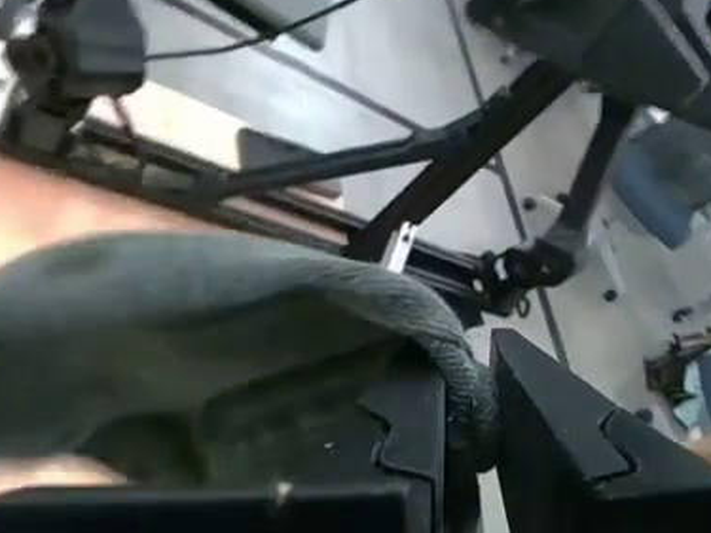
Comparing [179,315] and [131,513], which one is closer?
[131,513]

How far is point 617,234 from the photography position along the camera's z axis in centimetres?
338.8

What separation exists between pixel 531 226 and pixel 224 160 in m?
2.471

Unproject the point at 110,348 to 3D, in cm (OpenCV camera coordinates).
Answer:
(-5.4, 1.8, 14.3)

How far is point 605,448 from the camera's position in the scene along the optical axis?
0.063 m

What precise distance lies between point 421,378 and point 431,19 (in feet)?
12.353

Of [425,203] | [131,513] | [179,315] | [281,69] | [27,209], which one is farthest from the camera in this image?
[281,69]

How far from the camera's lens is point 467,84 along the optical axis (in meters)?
3.344

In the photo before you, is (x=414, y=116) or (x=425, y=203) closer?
(x=425, y=203)

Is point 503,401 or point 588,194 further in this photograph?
point 588,194

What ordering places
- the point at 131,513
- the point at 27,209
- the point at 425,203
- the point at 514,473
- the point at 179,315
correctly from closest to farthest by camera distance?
the point at 131,513 → the point at 514,473 → the point at 179,315 → the point at 27,209 → the point at 425,203

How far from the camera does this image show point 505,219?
288.3cm

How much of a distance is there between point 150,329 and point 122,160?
1.741 feet

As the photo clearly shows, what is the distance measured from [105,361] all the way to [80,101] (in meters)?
0.475

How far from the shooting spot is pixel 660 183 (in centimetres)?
277.4

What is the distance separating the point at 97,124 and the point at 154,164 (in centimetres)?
6.4

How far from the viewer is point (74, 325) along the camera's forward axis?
0.460 ft

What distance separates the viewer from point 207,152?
719 mm

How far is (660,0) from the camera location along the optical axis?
223 millimetres

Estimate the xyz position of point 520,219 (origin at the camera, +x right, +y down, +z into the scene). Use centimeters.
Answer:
(81.3, -23.4, 296.1)

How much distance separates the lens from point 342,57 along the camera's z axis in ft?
8.888

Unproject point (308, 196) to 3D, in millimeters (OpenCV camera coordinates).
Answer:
(-58, -88, 775)
